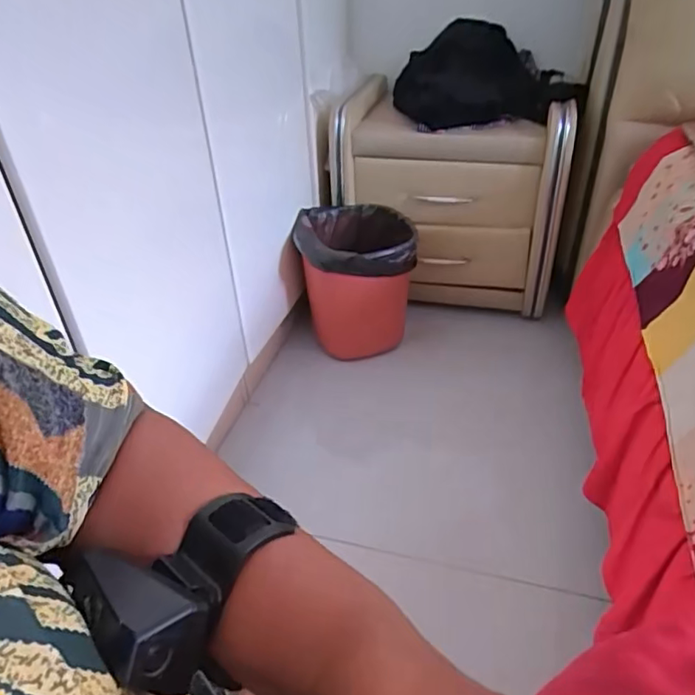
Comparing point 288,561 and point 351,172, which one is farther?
point 351,172

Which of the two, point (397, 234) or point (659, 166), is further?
point (397, 234)

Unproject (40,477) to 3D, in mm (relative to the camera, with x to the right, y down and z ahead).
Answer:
(-120, 51, 226)

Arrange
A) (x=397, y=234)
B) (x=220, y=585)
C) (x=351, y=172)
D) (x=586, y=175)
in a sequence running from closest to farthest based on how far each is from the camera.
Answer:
1. (x=220, y=585)
2. (x=586, y=175)
3. (x=397, y=234)
4. (x=351, y=172)

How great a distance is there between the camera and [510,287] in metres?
1.448

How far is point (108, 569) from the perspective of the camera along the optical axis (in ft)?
0.767

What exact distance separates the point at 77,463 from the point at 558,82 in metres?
1.459

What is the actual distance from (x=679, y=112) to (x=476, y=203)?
1.453 ft

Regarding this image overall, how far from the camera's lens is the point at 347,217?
4.610 ft

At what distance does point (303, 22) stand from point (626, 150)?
714mm

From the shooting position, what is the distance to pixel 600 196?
121.5cm

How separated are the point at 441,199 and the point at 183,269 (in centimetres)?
64.6

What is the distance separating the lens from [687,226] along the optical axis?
794mm

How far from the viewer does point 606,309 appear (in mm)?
1048

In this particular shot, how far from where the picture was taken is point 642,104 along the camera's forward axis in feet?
3.552

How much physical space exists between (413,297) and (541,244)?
0.369 meters

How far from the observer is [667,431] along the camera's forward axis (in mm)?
651

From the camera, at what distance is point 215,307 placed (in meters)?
1.320

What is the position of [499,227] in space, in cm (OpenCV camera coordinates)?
(36.5, -28.7, 138.4)

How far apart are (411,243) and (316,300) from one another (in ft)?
0.890

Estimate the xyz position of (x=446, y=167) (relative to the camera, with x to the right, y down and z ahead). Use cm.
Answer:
(24.3, -44.3, 141.7)

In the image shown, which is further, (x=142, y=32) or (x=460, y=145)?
(x=460, y=145)

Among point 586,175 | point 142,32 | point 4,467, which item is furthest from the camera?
point 586,175
